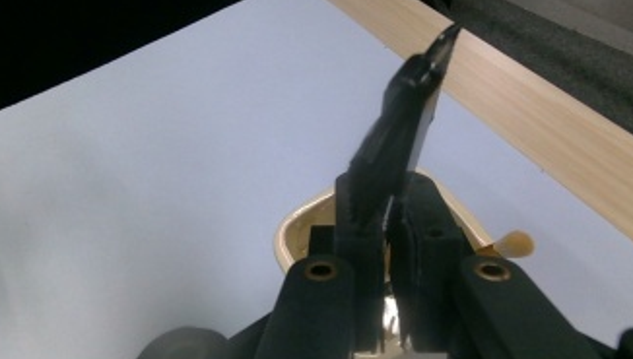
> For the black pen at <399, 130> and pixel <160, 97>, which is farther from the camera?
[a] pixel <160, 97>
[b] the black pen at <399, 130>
[a] pixel <160, 97>
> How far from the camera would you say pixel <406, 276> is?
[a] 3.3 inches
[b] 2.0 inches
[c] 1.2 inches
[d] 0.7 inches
[a] 3.3 inches
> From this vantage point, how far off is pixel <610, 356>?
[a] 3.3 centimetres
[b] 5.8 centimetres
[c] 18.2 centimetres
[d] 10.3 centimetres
[b] 5.8 centimetres
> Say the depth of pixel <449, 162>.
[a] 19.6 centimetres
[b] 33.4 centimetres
[b] 33.4 centimetres
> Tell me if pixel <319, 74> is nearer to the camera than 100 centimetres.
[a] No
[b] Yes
[b] Yes
